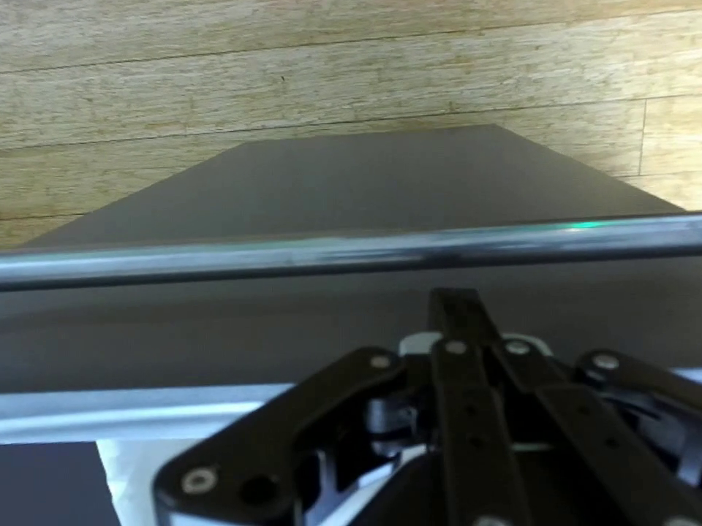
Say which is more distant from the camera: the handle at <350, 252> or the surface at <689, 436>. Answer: Farther: the handle at <350, 252>
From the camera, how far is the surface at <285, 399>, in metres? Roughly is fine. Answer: Roughly 0.11 m from the viewpoint.
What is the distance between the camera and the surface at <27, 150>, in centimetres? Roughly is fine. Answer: Its depth is about 106 cm.
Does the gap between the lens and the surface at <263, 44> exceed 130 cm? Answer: no
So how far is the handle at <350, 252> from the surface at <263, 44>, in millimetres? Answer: Estimated: 884 mm.
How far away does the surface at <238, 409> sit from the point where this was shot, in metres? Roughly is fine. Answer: I'd say 0.16 m.
